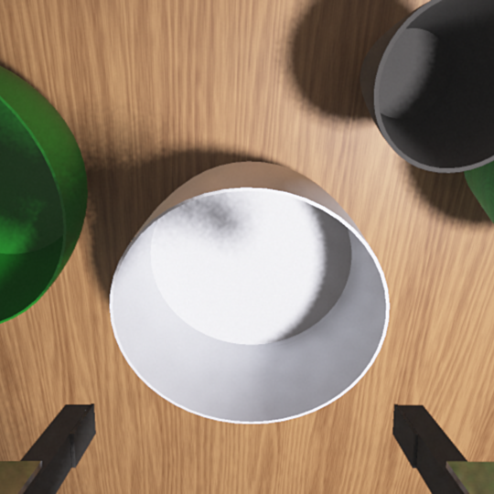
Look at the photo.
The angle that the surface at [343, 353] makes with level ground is 88°.
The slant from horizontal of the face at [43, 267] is 73°.
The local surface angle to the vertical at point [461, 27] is 9°.
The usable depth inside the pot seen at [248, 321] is 6.1 centimetres.
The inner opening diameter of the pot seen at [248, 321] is 12.8 centimetres.
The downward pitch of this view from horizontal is 65°.
